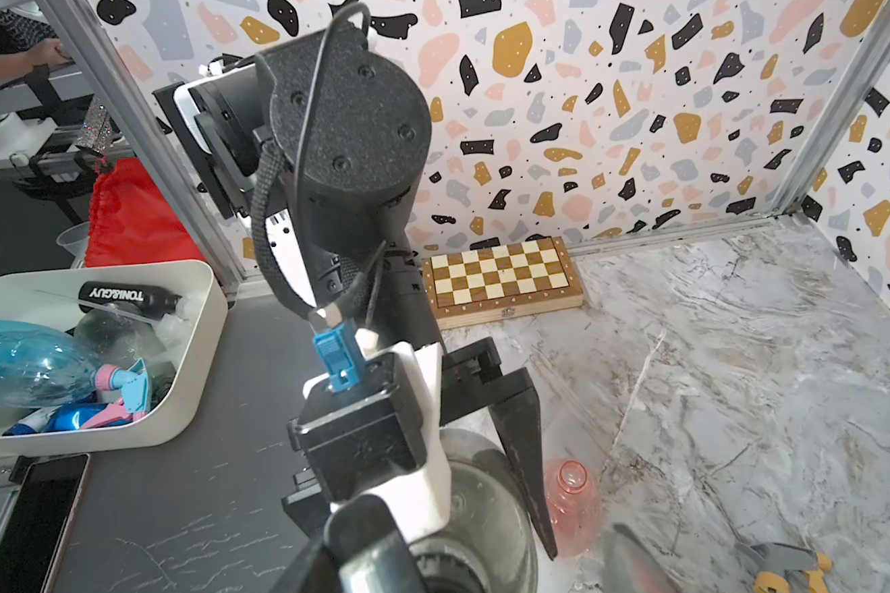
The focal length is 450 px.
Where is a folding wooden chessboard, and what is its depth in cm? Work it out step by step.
Location: (519, 279)
Edge pixels: (497, 246), (509, 317)
Size in pixels = sqrt((509 - 497)**2 + (317 - 246)**2) = 72 px
True size ~ 12.0 cm
Depth = focal length * true size / size in pixels = 450 * 12.0 / 72 = 75.0 cm
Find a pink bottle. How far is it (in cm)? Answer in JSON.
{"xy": [569, 482], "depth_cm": 42.7}
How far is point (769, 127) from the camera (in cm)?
75.2
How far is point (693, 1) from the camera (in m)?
0.596
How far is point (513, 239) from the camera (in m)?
0.839
